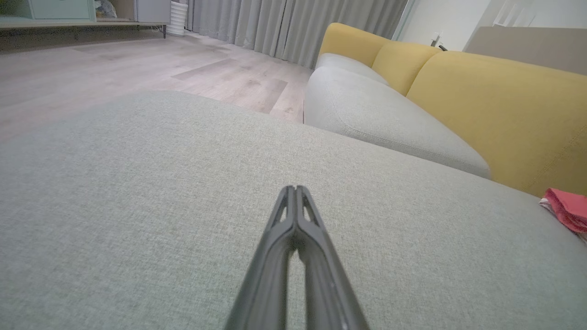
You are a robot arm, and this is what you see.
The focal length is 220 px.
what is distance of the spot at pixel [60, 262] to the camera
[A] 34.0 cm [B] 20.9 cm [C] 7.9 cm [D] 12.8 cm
D
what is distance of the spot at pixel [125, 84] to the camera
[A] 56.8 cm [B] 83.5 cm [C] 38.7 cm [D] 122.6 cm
D
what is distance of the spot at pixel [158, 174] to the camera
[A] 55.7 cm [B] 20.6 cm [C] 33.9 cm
B
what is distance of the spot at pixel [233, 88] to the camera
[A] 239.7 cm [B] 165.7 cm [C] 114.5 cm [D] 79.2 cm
B
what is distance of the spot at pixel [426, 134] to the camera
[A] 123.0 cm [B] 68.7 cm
B
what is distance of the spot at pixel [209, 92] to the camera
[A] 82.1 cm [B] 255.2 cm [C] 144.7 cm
C
